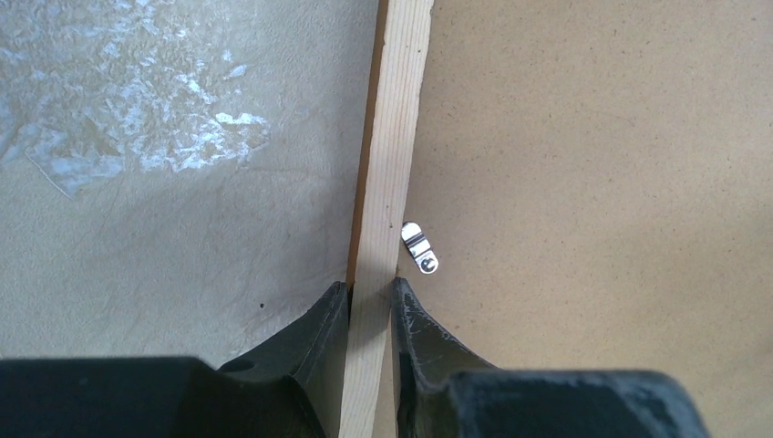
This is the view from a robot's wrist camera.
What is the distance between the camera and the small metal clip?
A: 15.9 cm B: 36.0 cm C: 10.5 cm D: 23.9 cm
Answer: A
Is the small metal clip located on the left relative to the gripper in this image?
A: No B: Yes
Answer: A
